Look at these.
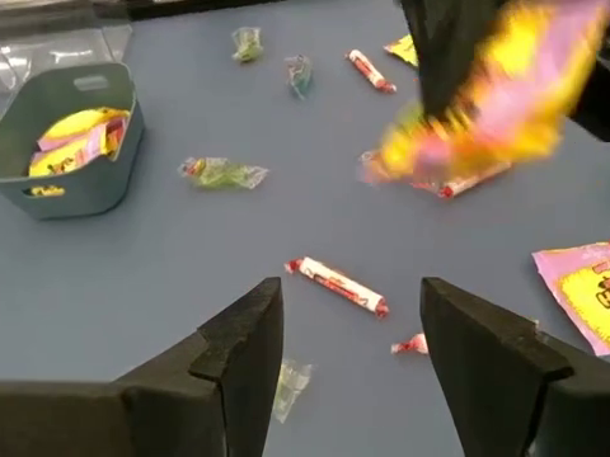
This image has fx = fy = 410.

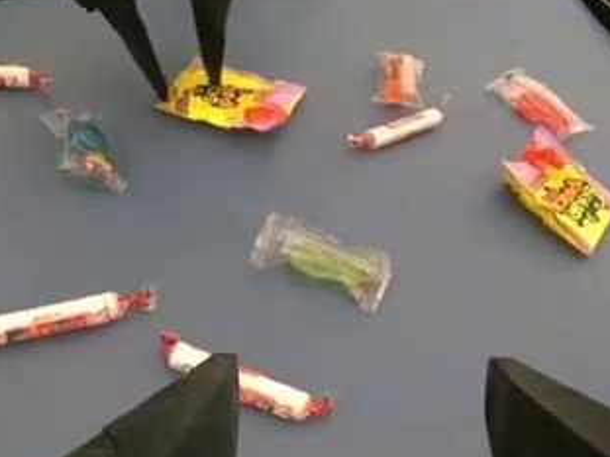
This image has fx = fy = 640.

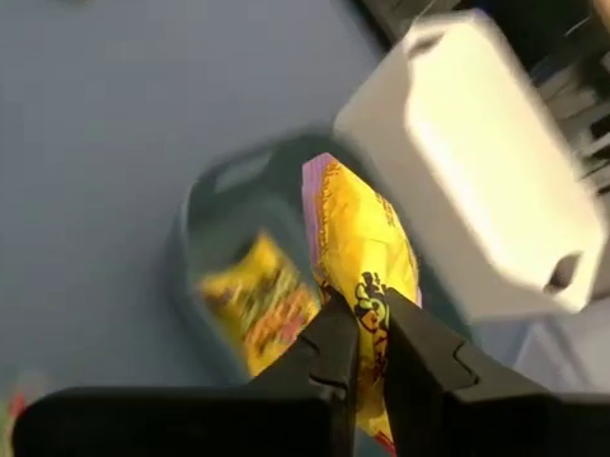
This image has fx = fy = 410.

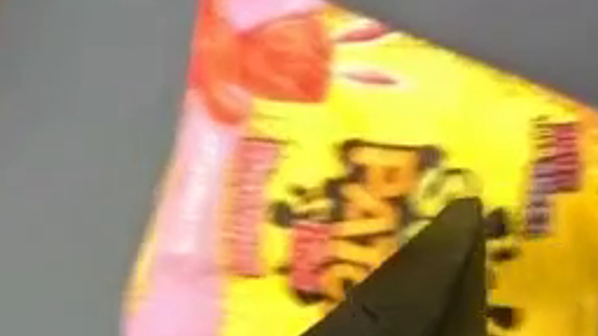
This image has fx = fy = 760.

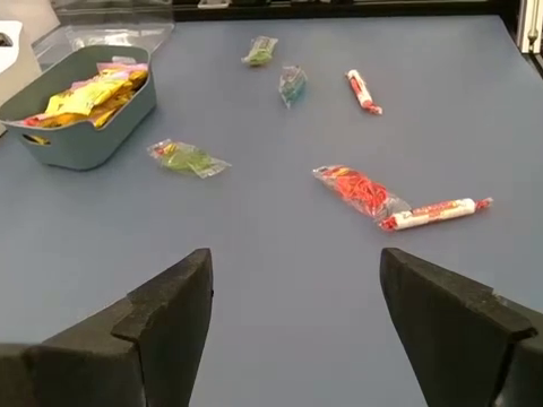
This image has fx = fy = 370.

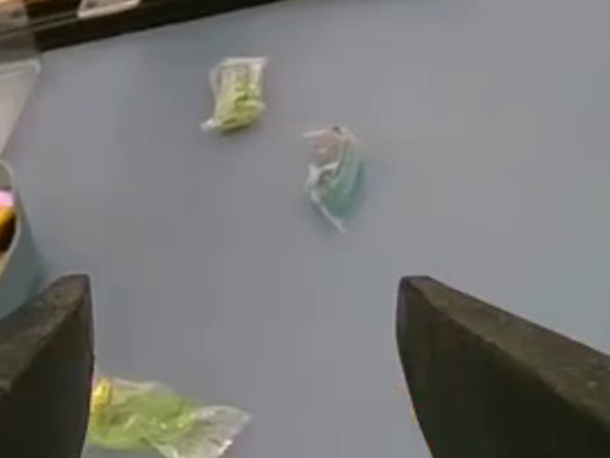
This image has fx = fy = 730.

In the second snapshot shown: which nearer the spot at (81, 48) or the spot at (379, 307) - The spot at (379, 307).
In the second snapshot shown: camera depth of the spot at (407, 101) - 448 millimeters.
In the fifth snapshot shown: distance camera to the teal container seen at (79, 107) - 339 millimeters.
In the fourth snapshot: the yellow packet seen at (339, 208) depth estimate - 124 millimeters.
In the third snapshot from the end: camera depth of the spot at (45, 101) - 151 millimeters.
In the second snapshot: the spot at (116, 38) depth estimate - 437 millimeters.
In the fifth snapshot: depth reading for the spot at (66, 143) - 326 millimeters.
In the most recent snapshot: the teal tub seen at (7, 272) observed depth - 323 millimeters.
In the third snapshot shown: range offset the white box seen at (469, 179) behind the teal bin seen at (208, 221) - 148 millimeters.
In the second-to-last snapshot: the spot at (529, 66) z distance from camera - 422 millimeters.
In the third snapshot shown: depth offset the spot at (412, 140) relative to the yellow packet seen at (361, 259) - 136 millimeters.
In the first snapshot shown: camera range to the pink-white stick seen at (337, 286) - 286 millimeters.
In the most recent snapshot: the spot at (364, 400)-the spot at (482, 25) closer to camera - The spot at (364, 400).
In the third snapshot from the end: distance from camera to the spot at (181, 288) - 140 millimeters.
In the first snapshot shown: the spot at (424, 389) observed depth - 244 millimeters.
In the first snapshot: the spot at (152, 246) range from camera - 331 millimeters.
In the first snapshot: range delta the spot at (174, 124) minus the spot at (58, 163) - 65 millimeters.
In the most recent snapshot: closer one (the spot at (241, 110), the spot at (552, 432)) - The spot at (552, 432).
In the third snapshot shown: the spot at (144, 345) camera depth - 173 millimeters.
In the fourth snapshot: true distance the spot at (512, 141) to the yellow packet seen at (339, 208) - 30 millimeters.
